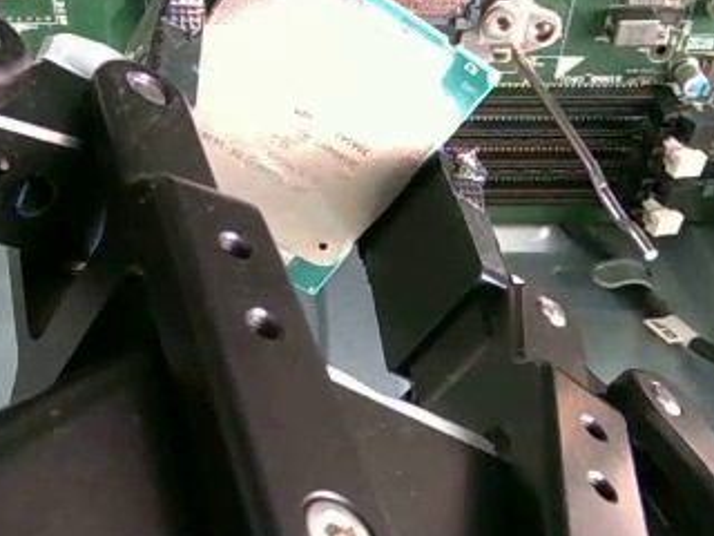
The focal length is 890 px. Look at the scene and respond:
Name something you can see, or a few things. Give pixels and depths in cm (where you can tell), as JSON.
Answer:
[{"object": "thin wire locking lever", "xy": [572, 132]}, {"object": "cpu", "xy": [331, 108], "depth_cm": 14.8}]

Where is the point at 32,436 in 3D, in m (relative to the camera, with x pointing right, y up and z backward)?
(-0.026, -0.014, -0.069)

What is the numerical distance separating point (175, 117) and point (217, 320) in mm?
46

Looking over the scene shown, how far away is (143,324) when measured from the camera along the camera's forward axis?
0.093 m

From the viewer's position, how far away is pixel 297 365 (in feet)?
0.273

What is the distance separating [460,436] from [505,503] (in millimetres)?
11

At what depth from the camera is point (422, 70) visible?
0.487 ft

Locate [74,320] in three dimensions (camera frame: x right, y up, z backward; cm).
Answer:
(-3.5, -0.6, -10.6)

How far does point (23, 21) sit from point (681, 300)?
0.635ft

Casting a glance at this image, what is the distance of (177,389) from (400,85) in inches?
3.27

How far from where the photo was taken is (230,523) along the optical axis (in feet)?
0.224

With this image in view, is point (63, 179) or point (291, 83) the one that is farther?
point (291, 83)

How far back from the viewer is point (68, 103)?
117 mm

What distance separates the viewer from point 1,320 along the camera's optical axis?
23.3cm

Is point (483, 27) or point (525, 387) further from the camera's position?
point (483, 27)

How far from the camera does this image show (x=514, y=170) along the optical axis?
0.264 meters

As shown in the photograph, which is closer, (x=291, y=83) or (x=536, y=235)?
(x=291, y=83)

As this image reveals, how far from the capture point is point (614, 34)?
0.232 meters
